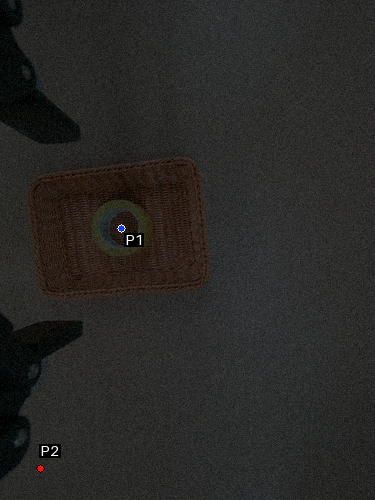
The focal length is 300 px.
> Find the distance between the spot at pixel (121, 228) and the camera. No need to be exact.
63 cm
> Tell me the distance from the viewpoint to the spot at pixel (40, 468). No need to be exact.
67 cm
